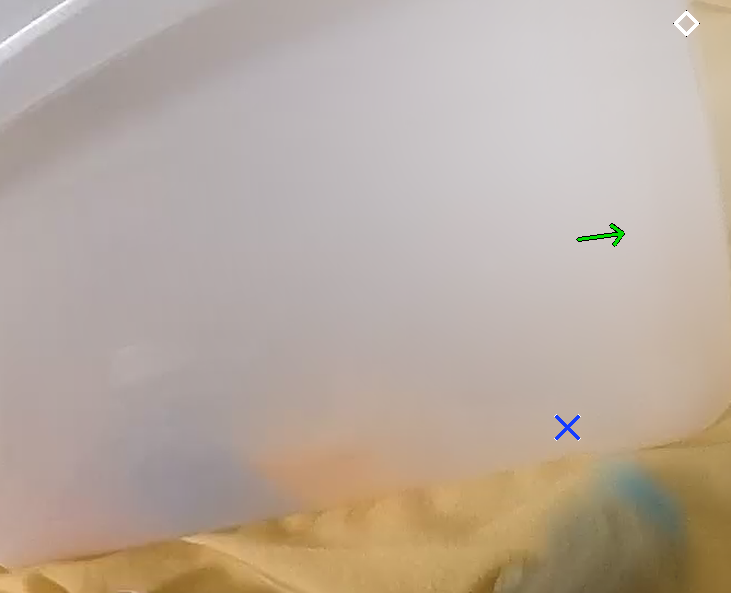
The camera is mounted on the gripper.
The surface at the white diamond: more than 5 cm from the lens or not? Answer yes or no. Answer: Yes.
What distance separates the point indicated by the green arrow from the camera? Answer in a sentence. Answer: The camera depth at the point indicated by the green arrow is 13.1 cm.
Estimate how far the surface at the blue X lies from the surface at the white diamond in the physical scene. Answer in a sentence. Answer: distance from the surface at the white diamond to the surface at the blue X is roughly 9.2 cm
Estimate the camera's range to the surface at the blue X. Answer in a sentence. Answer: The surface at the blue X sits 17.0 cm from the camera.
